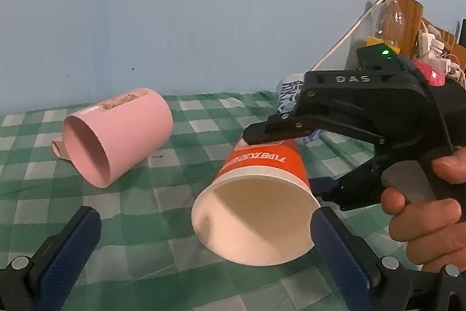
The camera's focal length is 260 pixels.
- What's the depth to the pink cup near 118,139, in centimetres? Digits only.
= 20.6
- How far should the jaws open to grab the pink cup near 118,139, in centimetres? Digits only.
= 6.5
